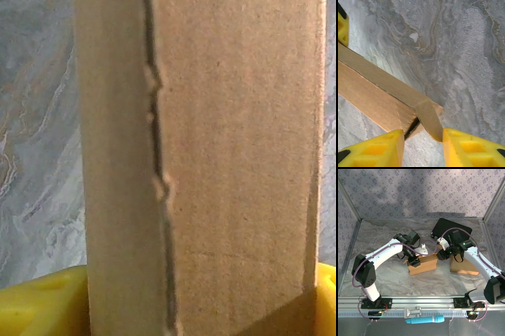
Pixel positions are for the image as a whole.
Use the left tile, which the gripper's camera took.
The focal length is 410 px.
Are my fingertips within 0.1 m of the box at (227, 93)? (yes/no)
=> Yes
